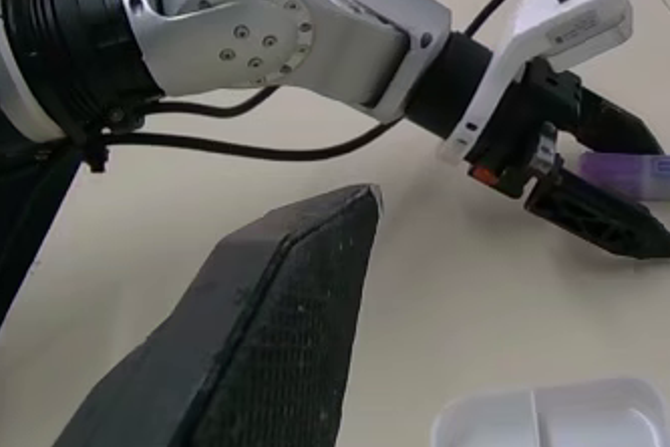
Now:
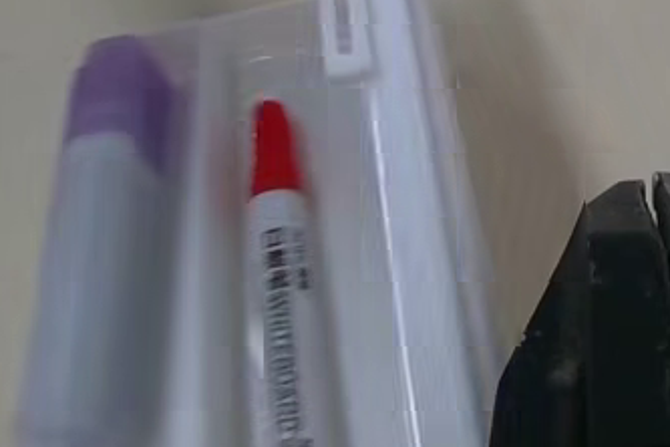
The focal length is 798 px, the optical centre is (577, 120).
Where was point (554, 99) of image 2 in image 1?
out of view
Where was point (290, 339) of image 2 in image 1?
out of view
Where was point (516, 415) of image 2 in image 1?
on the gripper
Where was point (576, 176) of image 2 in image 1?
out of view
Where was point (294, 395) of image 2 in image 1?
out of view
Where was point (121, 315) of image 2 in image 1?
out of view
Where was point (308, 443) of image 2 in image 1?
out of view
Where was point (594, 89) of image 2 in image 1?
out of view
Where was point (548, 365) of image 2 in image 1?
on the gripper
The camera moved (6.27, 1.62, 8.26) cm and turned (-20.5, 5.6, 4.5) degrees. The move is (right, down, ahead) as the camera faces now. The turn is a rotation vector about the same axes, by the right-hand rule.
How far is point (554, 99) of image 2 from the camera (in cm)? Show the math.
Same point in image 1: out of view, so can't triangulate
Depth by eye ~ 23.4 cm
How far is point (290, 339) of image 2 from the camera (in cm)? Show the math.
Same point in image 1: out of view, so can't triangulate
Depth by eye ~ 18.7 cm
